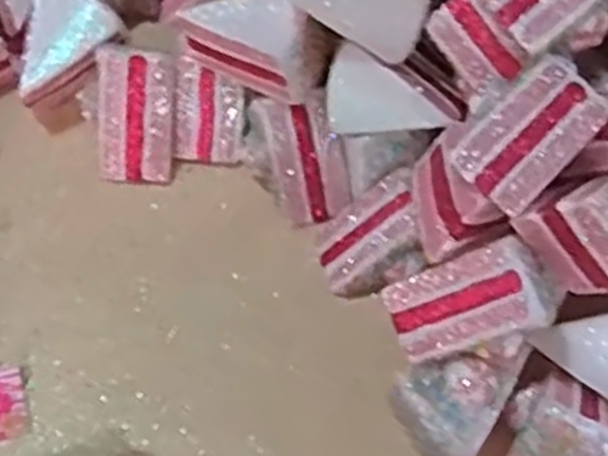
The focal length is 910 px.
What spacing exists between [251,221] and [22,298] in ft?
0.550

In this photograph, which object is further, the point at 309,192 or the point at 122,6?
the point at 122,6

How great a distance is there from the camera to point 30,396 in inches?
23.27

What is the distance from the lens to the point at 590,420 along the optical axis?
0.515 m

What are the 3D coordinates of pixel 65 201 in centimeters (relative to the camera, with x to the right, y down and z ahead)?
(-17.3, -1.8, 67.5)

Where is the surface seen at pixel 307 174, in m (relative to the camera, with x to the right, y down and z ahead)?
(0.004, -0.037, 0.646)

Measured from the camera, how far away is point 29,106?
0.684 metres

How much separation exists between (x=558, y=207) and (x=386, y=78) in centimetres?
16.3

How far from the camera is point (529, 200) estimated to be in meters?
0.498

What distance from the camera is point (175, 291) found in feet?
2.114

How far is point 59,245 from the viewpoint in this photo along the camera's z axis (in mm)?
660

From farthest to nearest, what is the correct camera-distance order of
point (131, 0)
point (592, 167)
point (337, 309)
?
1. point (131, 0)
2. point (337, 309)
3. point (592, 167)

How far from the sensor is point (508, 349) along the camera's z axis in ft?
1.710

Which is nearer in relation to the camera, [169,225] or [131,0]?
[169,225]

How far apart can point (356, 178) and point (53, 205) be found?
22.2 cm

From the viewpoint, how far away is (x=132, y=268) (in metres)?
0.654

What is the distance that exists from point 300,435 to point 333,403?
30mm

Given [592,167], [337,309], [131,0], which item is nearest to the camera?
[592,167]

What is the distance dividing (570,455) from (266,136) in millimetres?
296

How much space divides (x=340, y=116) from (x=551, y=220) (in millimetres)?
182

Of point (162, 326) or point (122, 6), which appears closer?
point (162, 326)

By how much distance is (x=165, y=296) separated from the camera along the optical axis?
25.34 inches

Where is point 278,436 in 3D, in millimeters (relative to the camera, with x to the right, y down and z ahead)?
(-15, 136, 584)
